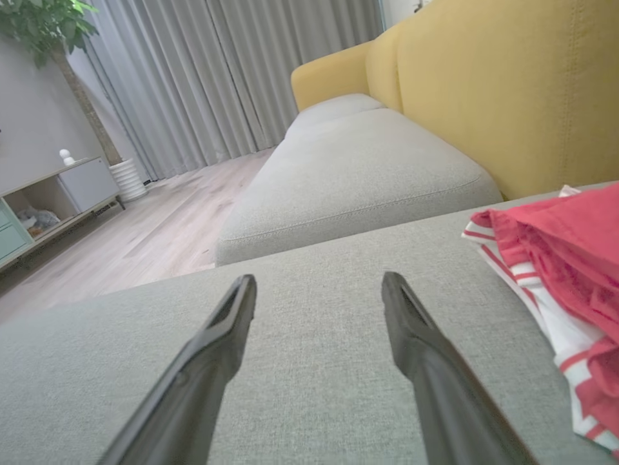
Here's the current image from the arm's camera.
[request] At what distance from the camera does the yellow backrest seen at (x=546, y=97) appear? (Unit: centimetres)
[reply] about 45.2 cm
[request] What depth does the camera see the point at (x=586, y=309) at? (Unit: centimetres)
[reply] about 14.5 cm
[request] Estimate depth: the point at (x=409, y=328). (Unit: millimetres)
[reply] about 80 mm
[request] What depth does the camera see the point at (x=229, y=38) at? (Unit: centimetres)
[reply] about 323.7 cm
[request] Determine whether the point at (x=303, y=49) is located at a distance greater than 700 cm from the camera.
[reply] no
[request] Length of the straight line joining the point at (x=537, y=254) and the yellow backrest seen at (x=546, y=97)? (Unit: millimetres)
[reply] about 391 mm
